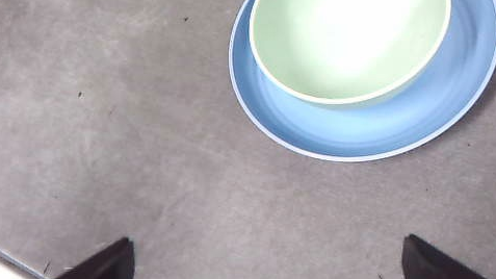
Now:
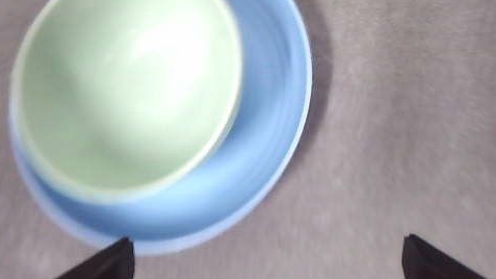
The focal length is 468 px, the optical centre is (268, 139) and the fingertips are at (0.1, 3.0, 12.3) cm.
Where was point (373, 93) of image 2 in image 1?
out of view
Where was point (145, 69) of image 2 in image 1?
[341, 27]
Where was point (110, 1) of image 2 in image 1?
out of view
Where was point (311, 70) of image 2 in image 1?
out of view
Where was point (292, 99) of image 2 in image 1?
[469, 76]
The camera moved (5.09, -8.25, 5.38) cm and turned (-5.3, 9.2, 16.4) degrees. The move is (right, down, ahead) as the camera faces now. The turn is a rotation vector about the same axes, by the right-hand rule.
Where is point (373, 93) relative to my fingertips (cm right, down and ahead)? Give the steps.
Same point in image 1: out of view, so can't triangulate
Depth by eye ~ 29.0 cm
Right of the camera = (x - centre x) * depth / focal length = (373 - 268) * 29.0 / 468 = 6.5 cm
Down from the camera = (y - centre y) * depth / focal length = (93 - 139) * 29.0 / 468 = -2.9 cm
From the fingertips = (right, down, depth) - fingertips = (6.5, -2.9, 29.0) - (0.1, 3.0, 12.3) = (6.4, -5.9, 16.7) cm
Between the fingers? no
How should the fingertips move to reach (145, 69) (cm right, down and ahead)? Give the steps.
Same point in image 1: (341, 27)
Lens distortion: small
Without the rotation = (341, 27) rotated by (5.3, -9.2, -16.4) degrees = (226, -24)
Shift in y = -24 - 69 = -93 px
Pixels from centre = -24 - 139 = -163 px
Depth = (focal length * move down - pixels from centre * move ahead) / shift = (468 * (-8.25) - (-163) * 5.38) / (-93) = (-3861 - (-876.94)) / (-93) = -2984.06 / (-93) = 32.1 cm
Right of the camera = (x - centre x) * depth / focal length = (145 - 268) * 32.1 / 468 = -8.4 cm
Down from the camera = (y - centre y) * depth / focal length = (69 - 139) * 32.1 / 468 = -4.8 cm
From the fingertips = (right, down, depth) - fingertips = (-8.4, -4.8, 32.1) - (0.1, 3.0, 12.3) = (-8.5, -7.8, 19.8) cm
Between the fingers? no
